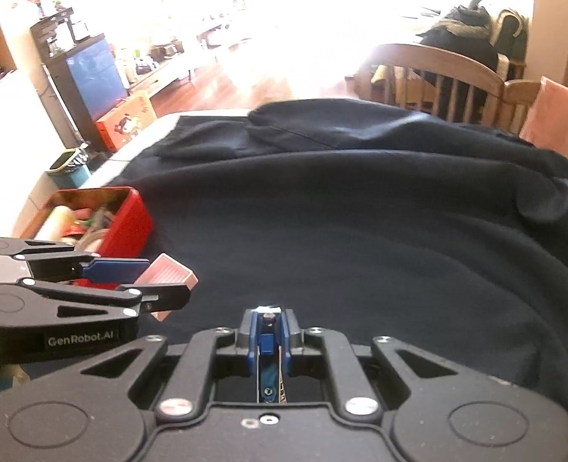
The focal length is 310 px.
what is the distance from camera to point (140, 110) minus the distance to point (87, 87)
Tell me briefly. Just about 1.4 ft.
What's farther from the viewpoint: point (307, 313) or point (342, 388)? Tell me briefly. Point (307, 313), I'd say.
What margin of depth does point (217, 49) have over point (70, 179)? Answer in a sentence. My estimate is 4.8 ft.
Give me the depth of point (455, 195). Tell me briefly. Roughly 1.1 ft from the viewpoint.
Say how far point (87, 87) is from point (70, 179). Tell me briefly. Estimated: 2.3 ft.
what is distance between point (307, 313) and point (140, 110)
Tell me briefly. Around 7.9 ft, point to point.
Point (455, 195) from point (342, 388), distance? Tell me briefly. 1.1 ft or so.
